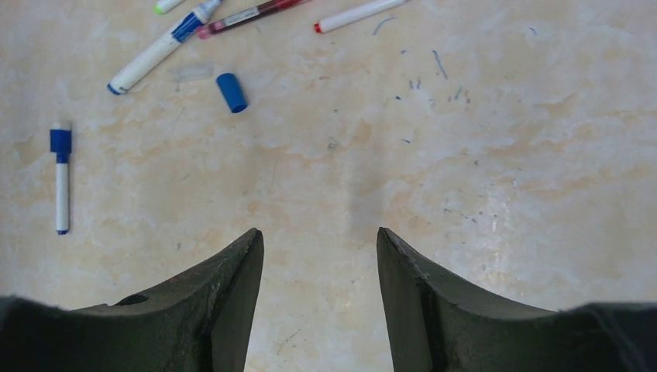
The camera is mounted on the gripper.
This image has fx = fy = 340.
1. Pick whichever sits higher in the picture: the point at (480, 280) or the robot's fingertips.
the robot's fingertips
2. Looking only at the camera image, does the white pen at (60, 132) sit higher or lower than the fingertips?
higher
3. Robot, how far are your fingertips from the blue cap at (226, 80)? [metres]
0.187
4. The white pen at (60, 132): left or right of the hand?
left
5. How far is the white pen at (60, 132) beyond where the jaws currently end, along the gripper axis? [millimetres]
169
